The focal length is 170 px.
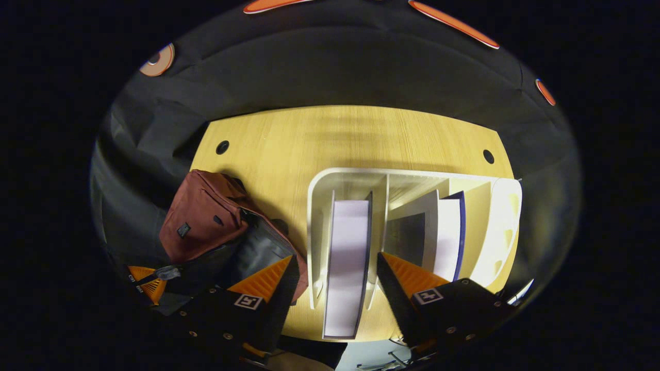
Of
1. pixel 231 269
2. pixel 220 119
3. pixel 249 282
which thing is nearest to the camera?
pixel 249 282

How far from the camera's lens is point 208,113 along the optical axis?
0.38 metres

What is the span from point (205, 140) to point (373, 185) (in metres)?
0.60

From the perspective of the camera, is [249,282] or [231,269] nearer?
[249,282]

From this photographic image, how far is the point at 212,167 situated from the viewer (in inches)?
16.37

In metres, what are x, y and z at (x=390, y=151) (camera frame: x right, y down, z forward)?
(0.145, -0.107, 0.379)

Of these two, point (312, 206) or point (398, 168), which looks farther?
point (398, 168)

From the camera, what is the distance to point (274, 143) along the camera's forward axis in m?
0.41

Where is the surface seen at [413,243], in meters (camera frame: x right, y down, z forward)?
(0.084, 0.062, 0.147)

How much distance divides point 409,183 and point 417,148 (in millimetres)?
245

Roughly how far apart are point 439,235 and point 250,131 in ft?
1.71

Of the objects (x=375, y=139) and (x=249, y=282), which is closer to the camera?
(x=249, y=282)

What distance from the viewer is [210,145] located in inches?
17.55

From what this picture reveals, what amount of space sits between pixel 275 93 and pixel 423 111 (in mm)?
419

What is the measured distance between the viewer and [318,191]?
0.20 m

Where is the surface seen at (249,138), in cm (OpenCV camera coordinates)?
(-23.5, -16.8, 42.5)

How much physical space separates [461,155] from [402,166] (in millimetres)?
207

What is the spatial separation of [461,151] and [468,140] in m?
0.07

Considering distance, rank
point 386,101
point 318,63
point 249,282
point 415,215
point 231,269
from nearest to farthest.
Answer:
point 249,282, point 415,215, point 318,63, point 231,269, point 386,101

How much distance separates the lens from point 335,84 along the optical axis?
0.997 ft

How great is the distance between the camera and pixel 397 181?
19.0 cm

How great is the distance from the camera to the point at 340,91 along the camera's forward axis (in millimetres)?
333

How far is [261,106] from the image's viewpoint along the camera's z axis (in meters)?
0.40
